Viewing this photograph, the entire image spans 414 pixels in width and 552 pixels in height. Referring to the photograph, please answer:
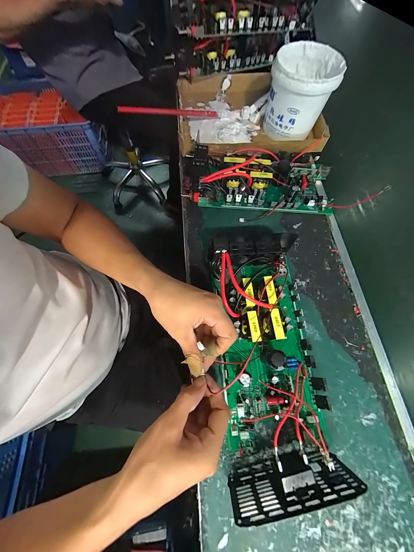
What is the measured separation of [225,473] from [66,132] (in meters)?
1.536

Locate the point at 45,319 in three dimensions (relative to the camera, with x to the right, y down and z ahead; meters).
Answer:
(-0.215, 0.058, 0.274)

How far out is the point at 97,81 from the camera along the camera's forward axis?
68.7 centimetres

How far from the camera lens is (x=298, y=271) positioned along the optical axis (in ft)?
1.151

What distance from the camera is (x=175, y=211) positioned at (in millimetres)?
1213

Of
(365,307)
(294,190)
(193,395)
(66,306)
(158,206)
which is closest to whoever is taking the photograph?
(193,395)

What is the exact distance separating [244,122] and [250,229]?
286mm

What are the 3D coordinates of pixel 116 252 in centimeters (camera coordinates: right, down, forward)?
(-12.9, -3.4, 29.4)

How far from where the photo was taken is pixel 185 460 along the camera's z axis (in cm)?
18.0

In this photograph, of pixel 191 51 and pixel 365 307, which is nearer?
pixel 365 307

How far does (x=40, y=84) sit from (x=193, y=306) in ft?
5.729

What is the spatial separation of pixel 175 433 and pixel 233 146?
0.463 m

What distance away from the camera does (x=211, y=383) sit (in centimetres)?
23.7

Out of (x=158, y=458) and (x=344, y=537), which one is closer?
(x=158, y=458)

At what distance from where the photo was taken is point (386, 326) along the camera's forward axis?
0.685 meters

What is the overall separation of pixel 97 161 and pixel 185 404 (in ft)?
4.988

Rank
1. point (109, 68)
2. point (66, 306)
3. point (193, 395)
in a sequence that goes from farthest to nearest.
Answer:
point (109, 68)
point (66, 306)
point (193, 395)

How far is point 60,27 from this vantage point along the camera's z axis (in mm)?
541

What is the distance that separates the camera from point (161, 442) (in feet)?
0.614

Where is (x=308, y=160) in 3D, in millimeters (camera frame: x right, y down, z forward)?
(213, -243, 432)

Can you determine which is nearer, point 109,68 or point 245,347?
point 245,347

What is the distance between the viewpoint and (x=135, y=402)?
1.348 ft

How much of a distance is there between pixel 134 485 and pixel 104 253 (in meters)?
0.266
